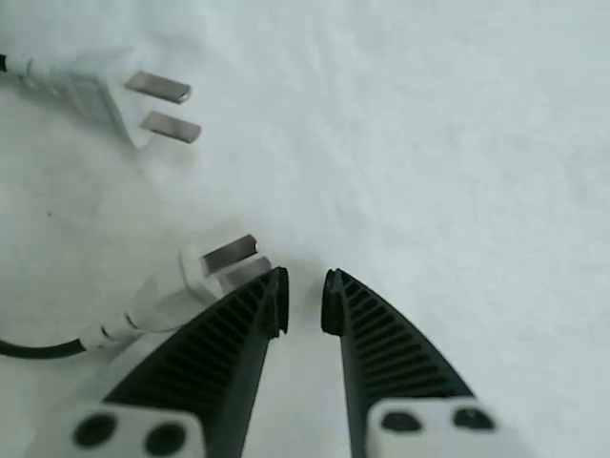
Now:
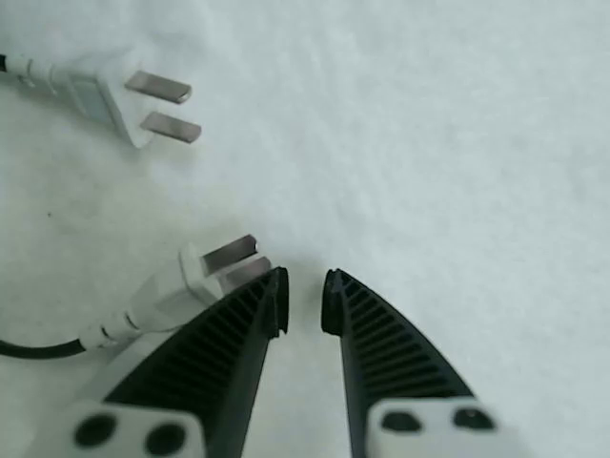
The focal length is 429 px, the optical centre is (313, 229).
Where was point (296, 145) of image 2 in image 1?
[297, 146]
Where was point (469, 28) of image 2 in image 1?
[470, 28]
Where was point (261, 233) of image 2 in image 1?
[261, 233]
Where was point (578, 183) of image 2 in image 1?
[578, 184]
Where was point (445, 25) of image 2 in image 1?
[446, 25]
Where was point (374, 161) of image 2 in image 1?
[374, 162]
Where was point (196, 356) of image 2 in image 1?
on the gripper
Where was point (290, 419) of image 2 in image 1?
[289, 419]
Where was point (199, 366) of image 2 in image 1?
on the gripper
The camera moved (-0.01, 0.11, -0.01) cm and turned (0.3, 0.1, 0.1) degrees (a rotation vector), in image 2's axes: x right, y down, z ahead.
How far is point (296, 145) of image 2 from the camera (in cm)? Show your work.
Match in image 1: (297, 146)
Lens distortion: small
Corrected for the turn = (297, 146) rotated by (-0.3, -0.1, -0.1) degrees = (296, 148)
Disparity in y = 148 − 145 = 3 px, too small to triangulate
Depth by eye ≈ 14.5 cm
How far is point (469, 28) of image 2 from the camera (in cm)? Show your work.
Match in image 1: (470, 28)
Lens distortion: small
Corrected for the turn = (470, 28) rotated by (-0.3, -0.1, -0.1) degrees = (468, 31)
Disparity in y = 31 − 28 = 3 px, too small to triangulate
Depth by eye ≈ 14.3 cm
